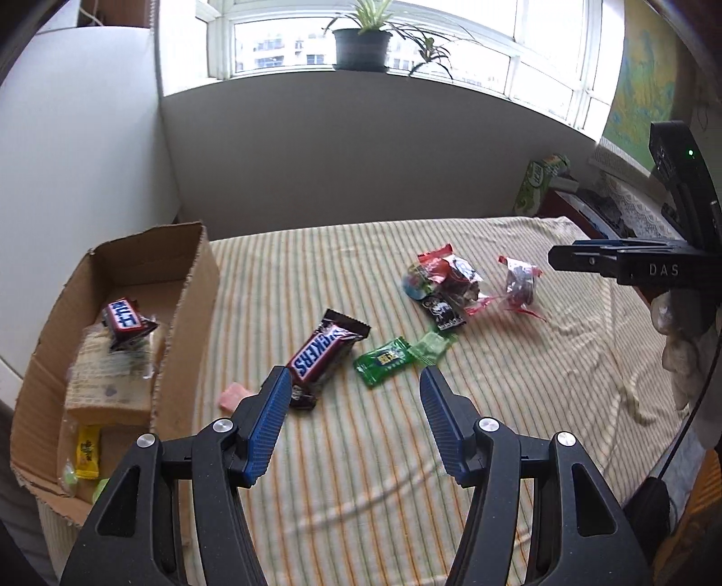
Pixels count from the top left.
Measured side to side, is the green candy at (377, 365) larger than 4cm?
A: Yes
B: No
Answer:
B
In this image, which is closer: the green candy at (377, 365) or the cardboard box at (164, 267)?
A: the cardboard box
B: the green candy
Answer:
B
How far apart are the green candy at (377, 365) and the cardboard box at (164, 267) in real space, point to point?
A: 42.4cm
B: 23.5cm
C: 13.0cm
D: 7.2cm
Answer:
B
